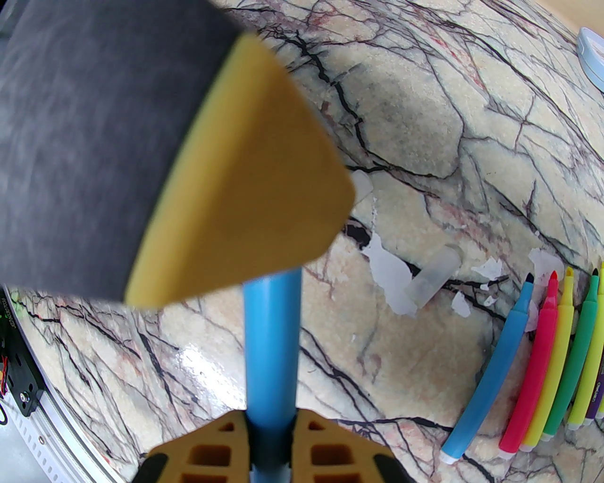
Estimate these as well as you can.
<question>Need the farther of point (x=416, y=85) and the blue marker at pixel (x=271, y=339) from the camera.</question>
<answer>point (x=416, y=85)</answer>
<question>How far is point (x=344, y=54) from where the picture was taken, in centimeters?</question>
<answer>21.3</answer>
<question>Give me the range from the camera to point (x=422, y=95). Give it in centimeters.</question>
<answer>18.9</answer>
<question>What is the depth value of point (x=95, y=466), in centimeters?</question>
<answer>19.0</answer>
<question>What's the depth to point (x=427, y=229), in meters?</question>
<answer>0.171</answer>
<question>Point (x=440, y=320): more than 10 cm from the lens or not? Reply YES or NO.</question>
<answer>YES</answer>
